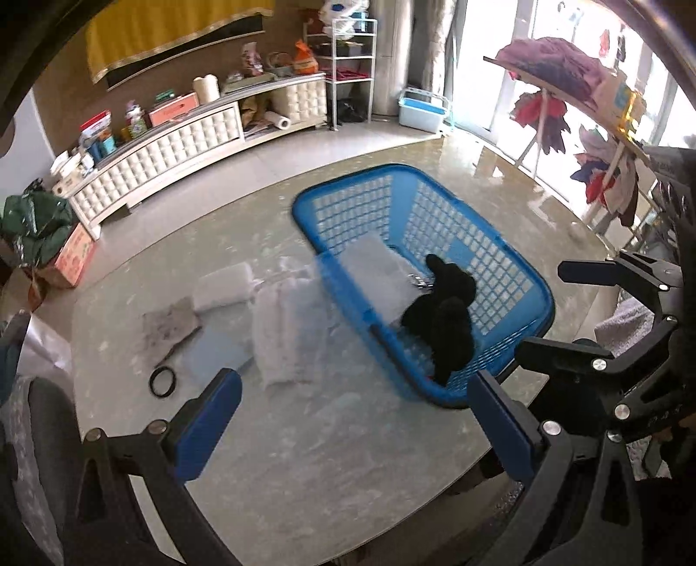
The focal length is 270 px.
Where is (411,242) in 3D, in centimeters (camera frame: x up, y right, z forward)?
(7.4, 8.8, 38.5)

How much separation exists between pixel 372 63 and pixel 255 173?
112.0 centimetres

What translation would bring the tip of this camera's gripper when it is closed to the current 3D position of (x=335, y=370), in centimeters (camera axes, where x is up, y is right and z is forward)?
(-6.3, -2.0, 19.3)

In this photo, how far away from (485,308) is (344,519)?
1.015 ft

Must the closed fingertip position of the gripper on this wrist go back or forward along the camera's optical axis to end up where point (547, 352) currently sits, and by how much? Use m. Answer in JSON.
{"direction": "back", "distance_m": 0.020}

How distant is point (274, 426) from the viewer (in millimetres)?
282

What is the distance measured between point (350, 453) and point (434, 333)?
0.168 meters

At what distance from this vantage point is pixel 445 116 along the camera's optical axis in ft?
5.009

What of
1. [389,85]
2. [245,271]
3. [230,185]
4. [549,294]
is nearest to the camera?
[549,294]

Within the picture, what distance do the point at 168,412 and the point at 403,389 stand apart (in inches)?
12.68

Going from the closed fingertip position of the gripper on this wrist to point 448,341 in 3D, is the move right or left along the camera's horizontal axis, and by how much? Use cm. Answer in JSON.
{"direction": "right", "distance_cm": 10.4}

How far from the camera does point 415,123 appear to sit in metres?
1.627

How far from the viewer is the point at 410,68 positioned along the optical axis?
1.537 meters

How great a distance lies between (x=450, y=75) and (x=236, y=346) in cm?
228.4

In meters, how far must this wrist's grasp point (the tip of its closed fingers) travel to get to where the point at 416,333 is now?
0.190

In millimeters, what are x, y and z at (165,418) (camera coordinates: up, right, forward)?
(-174, -256, 270)

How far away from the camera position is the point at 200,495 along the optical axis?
0.721ft

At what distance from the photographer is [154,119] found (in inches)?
34.34

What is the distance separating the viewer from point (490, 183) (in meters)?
0.567

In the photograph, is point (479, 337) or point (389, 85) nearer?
point (479, 337)

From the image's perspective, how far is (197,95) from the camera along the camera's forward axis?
3.122ft

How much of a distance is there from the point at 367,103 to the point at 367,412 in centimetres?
201.5

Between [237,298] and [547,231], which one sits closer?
[237,298]

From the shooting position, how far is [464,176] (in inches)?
22.62

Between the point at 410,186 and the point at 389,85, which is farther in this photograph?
the point at 389,85

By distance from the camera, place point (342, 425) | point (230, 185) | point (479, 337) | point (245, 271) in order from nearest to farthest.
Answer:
1. point (342, 425)
2. point (479, 337)
3. point (245, 271)
4. point (230, 185)

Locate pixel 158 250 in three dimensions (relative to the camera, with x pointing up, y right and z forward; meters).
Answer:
(0.082, -0.389, 0.430)
